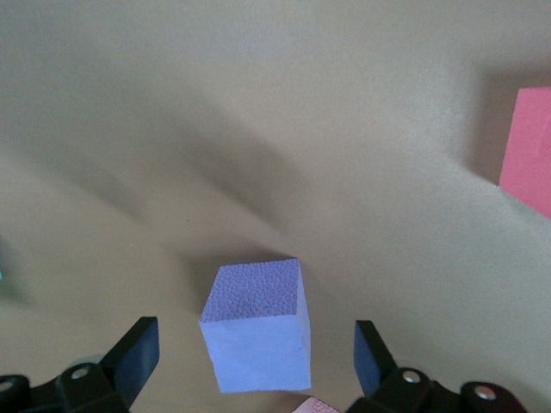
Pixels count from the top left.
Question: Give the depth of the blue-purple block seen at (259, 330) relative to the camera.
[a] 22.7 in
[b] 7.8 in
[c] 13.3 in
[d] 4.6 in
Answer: [b]

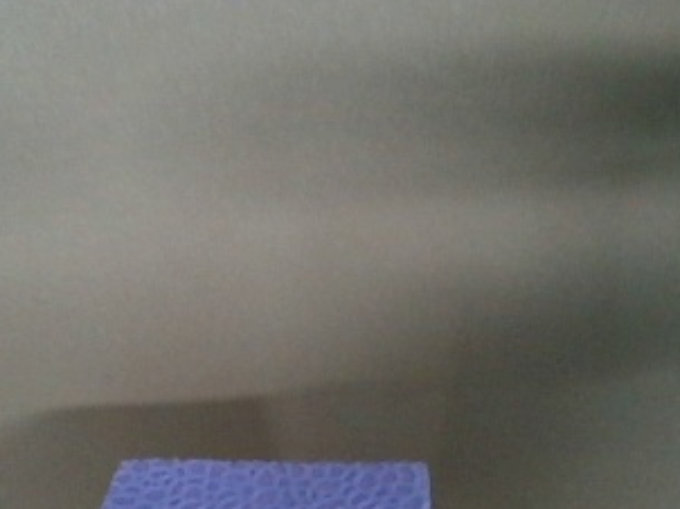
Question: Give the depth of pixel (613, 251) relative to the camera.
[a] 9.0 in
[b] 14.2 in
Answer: [a]

